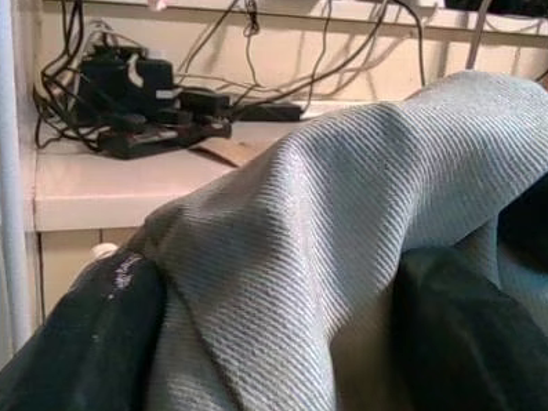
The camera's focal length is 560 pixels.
The fabric near 333,311 appears at a camera distance of 89 millimeters.
The range from the camera to point 130,186 is 549 millimeters.
The camera is separated from point 221,389 by 71 millimeters.
Depth-wise, point 238,71 exceeds point 518,333 by 851 millimeters.
Point 519,108 appears at a camera distance of 104 millimeters.
From the lens, point 62,177 is about 546 millimeters away.
